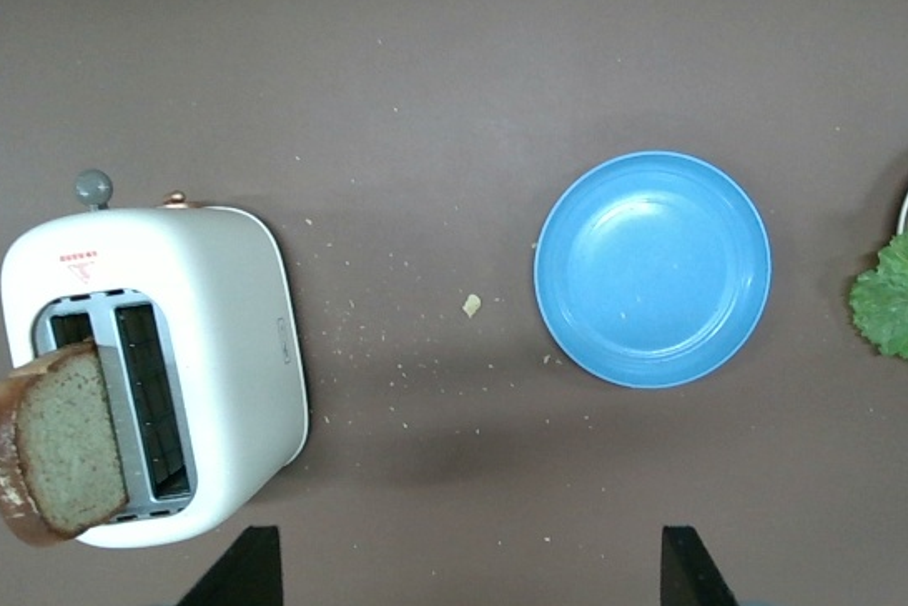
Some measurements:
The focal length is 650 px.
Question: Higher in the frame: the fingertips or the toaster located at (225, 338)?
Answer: the toaster located at (225, 338)

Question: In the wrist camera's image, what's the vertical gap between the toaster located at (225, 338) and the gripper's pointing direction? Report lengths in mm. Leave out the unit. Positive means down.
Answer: -11

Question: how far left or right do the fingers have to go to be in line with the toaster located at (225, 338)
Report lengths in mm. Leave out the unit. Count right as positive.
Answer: -181

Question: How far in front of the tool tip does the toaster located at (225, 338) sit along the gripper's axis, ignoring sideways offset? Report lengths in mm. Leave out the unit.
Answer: 261

